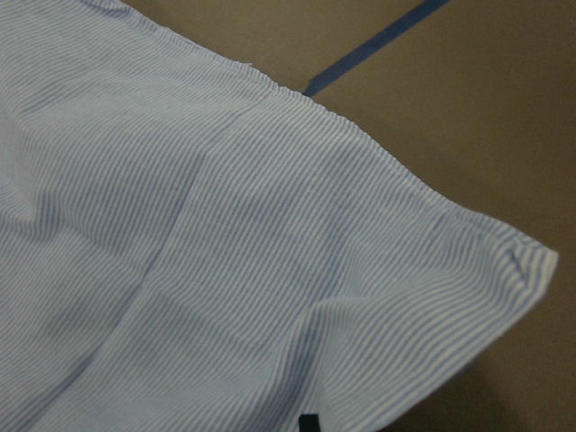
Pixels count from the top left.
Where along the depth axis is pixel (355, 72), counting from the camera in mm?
238
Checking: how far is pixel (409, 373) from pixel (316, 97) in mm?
155
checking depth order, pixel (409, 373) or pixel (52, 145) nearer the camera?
pixel (409, 373)
